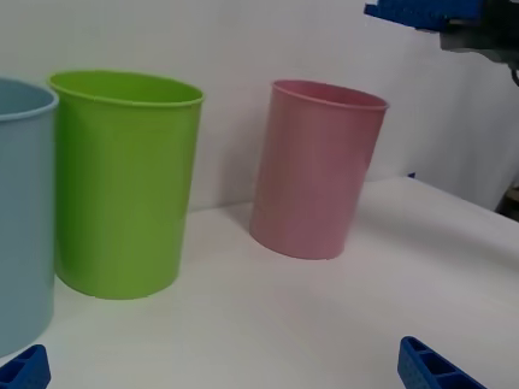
The pink bin width? Tell me briefly. The pink bin: about 13.9cm.
Find the distance between the pink bin and the camera. Tell me briefly. 58.6cm or so.
What size is the pink bin along its longest edge? Tell me briefly. 25.0cm or so.
